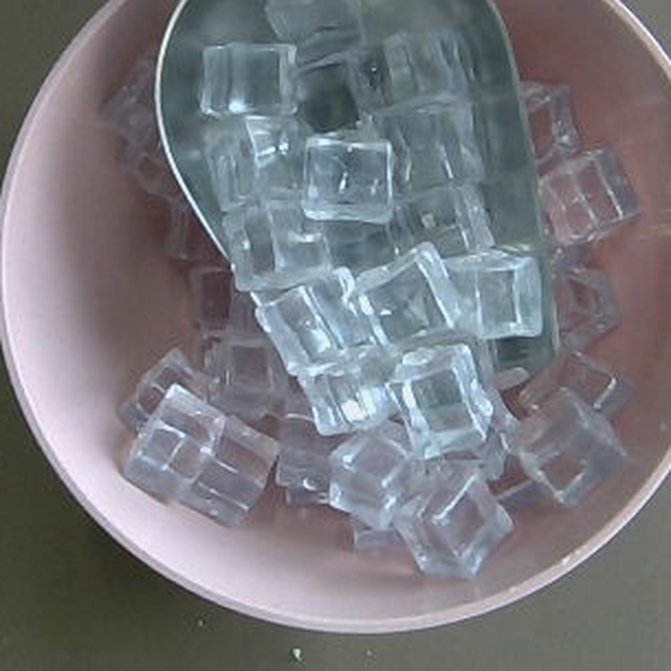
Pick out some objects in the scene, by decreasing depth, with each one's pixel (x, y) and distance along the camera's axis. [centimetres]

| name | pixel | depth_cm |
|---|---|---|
| clear ice cube | [553, 130] | 32.1 |
| clear ice cube | [586, 196] | 31.4 |
| clear ice cube | [238, 78] | 28.9 |
| clear ice cube | [370, 469] | 28.6 |
| clear ice cube | [566, 445] | 28.6 |
| clear ice cube | [311, 324] | 28.5 |
| clear ice cube | [269, 243] | 28.4 |
| clear ice cube | [454, 218] | 28.3 |
| clear ice cube | [449, 526] | 28.3 |
| clear ice cube | [346, 174] | 28.3 |
| clear ice cube | [410, 300] | 27.8 |
| clear ice cube | [500, 291] | 27.7 |
| clear ice cube | [441, 397] | 27.1 |

